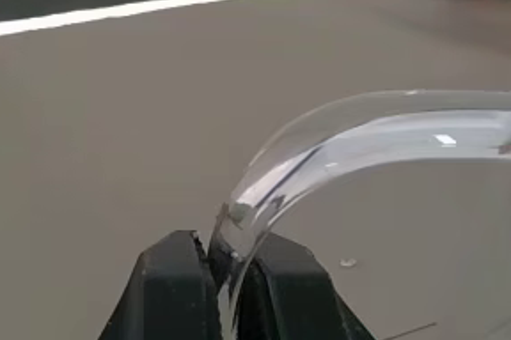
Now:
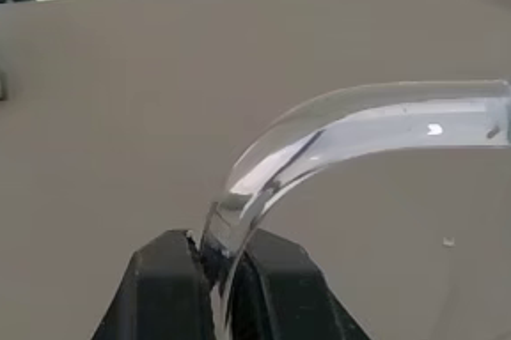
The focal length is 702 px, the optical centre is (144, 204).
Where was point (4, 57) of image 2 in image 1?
out of view
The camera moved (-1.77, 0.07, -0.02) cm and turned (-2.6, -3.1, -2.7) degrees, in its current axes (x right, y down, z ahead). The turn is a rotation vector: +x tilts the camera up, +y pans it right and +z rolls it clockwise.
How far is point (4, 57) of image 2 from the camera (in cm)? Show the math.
Same point in image 1: out of view, so can't triangulate
Depth ≈ 38.9 cm
